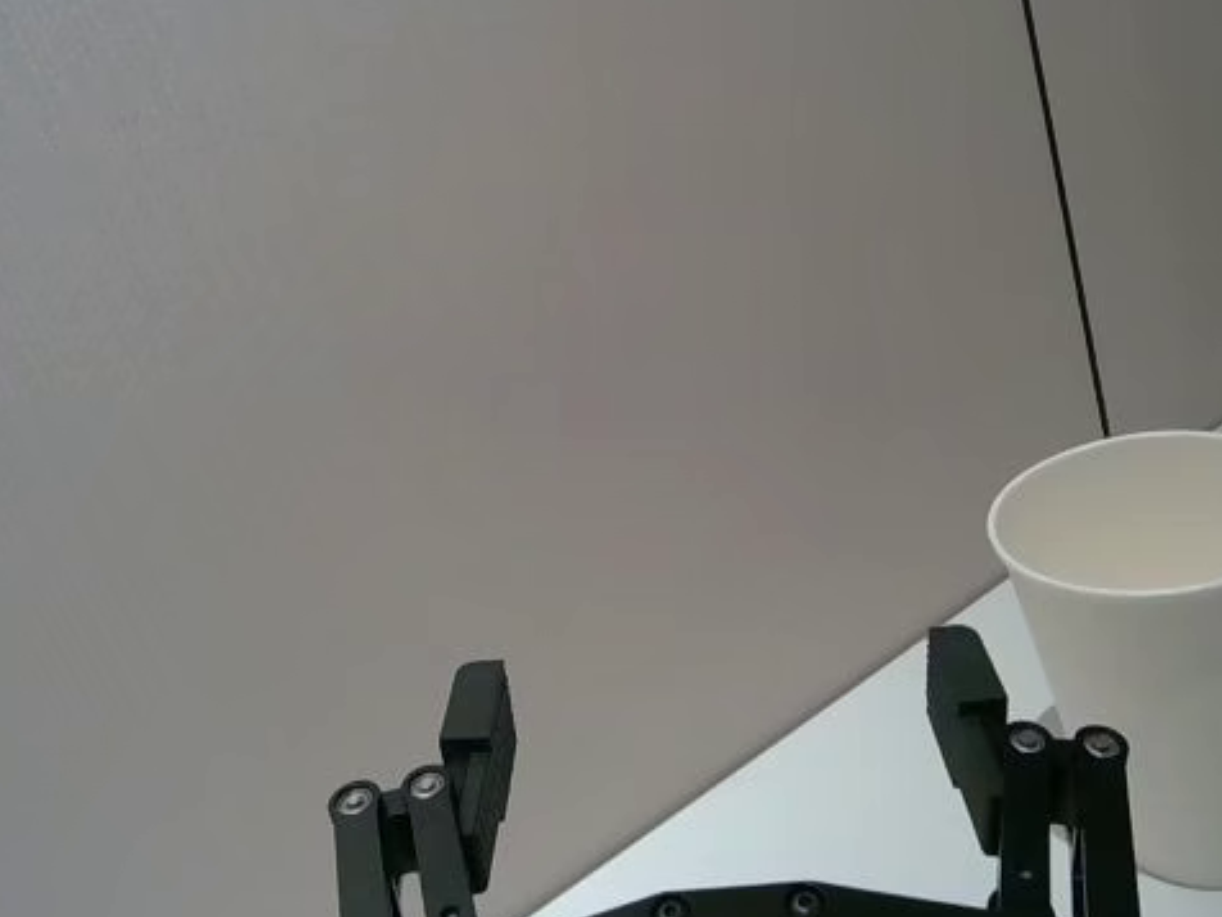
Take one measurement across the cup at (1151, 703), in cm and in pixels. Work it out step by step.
Physical span ≈ 13.4 cm
Endpoints: (1145, 872), (1162, 433)
Span in the image = √((1162 − 1145)² + (872 − 433)²) = 439 px
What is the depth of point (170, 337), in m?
0.290
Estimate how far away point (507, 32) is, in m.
0.329
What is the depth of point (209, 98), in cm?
28.7
